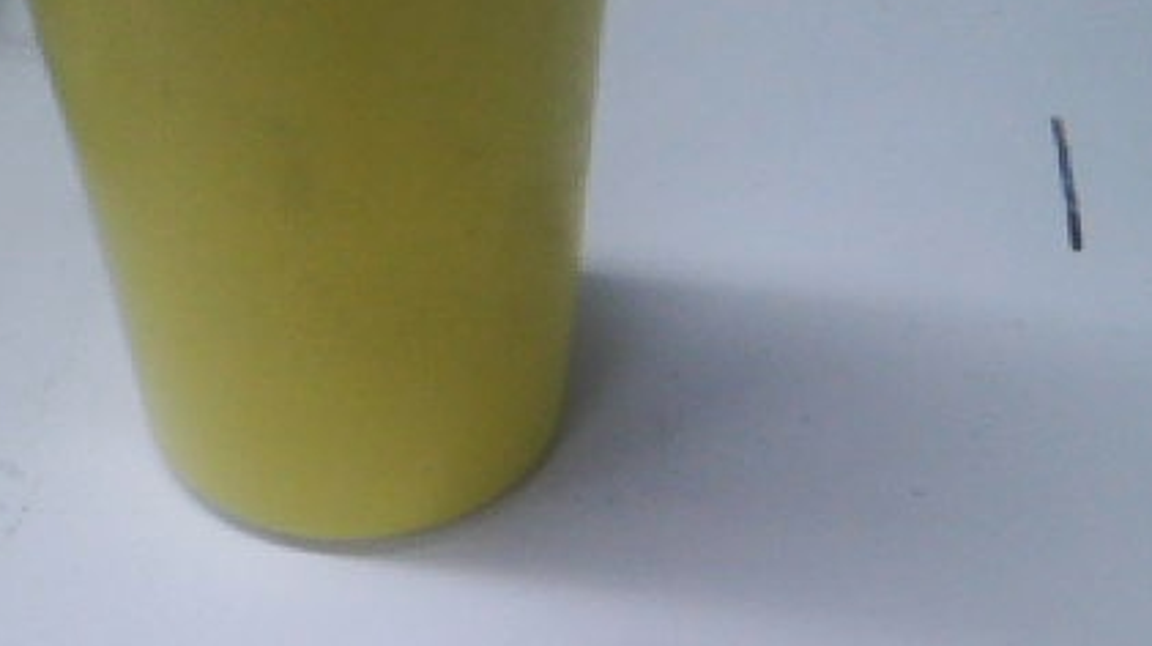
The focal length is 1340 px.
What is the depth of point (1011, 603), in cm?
18.1
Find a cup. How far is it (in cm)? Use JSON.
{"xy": [326, 99], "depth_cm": 12.6}
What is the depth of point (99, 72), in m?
0.13
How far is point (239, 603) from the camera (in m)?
0.18
